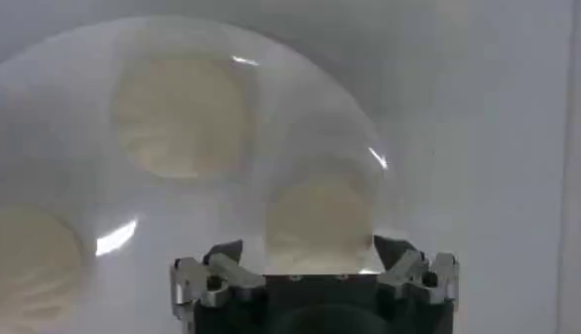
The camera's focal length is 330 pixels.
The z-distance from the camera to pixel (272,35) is 233 millimeters.
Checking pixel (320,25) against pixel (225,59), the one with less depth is pixel (225,59).
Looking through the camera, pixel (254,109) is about 222 millimeters away.
